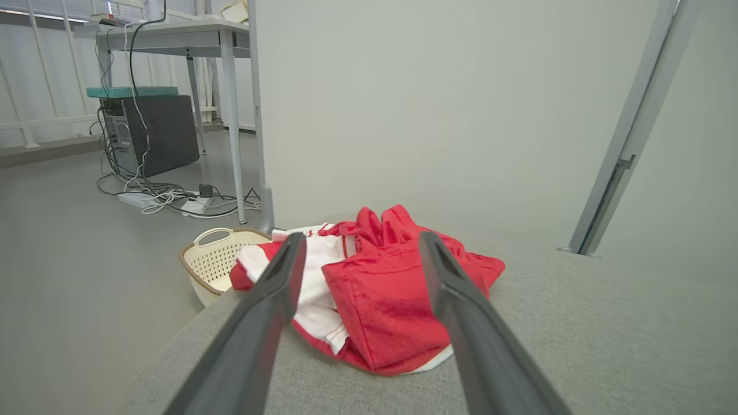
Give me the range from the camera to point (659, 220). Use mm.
About 638 millimeters
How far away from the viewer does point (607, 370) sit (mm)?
About 235 millimeters
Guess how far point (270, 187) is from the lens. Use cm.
About 98.1 centimeters
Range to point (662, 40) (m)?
About 0.533 meters
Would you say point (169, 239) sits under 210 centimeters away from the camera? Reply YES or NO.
YES
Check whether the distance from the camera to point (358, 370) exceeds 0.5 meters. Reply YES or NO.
NO
